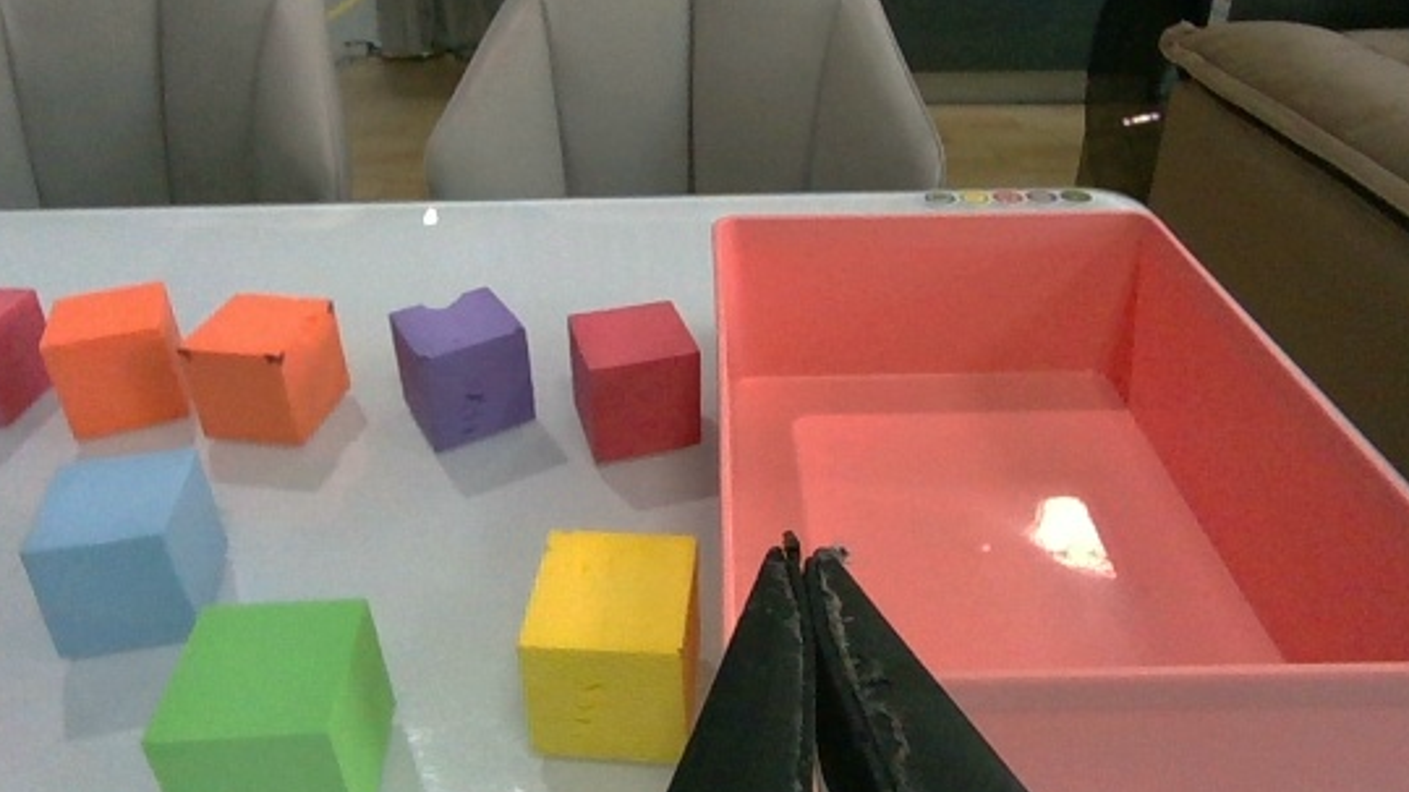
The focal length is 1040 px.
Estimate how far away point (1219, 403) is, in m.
0.492
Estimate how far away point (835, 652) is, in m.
0.082
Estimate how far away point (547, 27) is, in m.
1.010
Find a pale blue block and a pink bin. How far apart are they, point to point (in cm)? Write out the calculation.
Pale blue block: at (126, 547), depth ≈ 42.0 cm
Pink bin: at (1193, 610), depth ≈ 45.7 cm
Difference in the image plane ≈ 45.3 cm
Depth difference = 45.7 - 42.0 = 3.7 cm
Distance = sqrt(difference in the image plane^2 + depth difference^2) = sqrt(45.3^2 + 3.7^2) = 45.5 cm
